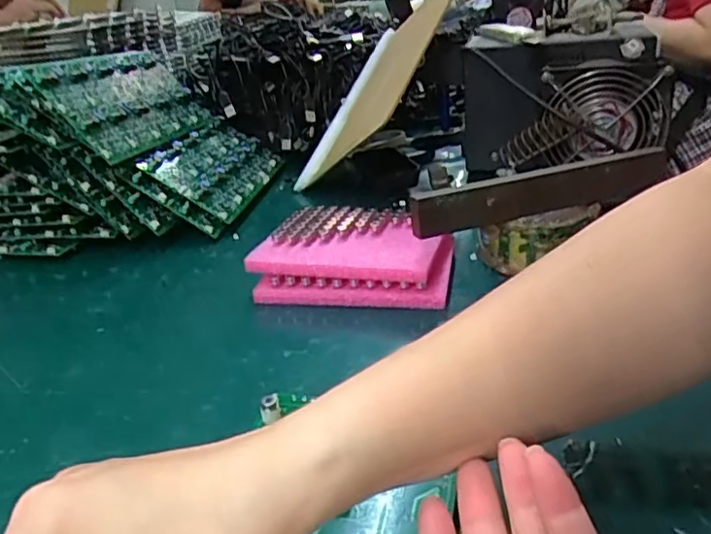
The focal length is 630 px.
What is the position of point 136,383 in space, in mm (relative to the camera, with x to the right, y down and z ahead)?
(-136, 72, 391)

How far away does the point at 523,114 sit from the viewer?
66.2cm

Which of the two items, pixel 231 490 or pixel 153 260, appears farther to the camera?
pixel 153 260

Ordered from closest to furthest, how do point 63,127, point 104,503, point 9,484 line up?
point 104,503, point 9,484, point 63,127

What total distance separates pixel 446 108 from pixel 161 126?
1.069ft

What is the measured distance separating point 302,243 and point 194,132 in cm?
26.3

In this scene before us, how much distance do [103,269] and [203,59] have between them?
0.327 meters

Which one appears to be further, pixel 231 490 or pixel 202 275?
pixel 202 275

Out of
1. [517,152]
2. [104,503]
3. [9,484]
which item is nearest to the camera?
[104,503]

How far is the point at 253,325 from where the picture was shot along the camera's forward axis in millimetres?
458

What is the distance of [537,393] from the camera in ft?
0.794

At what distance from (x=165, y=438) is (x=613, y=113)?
492 millimetres

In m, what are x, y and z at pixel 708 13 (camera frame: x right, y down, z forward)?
(0.569, -0.409, 1.012)

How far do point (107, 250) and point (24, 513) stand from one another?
0.427 metres

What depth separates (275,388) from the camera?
1.237ft

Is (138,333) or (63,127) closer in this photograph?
(138,333)

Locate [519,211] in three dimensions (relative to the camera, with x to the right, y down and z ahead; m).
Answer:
(0.122, -0.042, 0.471)

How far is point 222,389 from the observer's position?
1.257ft

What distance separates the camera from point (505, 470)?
0.223 m

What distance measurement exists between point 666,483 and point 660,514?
20 mm

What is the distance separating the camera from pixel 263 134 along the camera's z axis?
0.755m

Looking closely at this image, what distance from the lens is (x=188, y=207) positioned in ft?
1.916

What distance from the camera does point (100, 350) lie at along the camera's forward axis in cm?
43.1
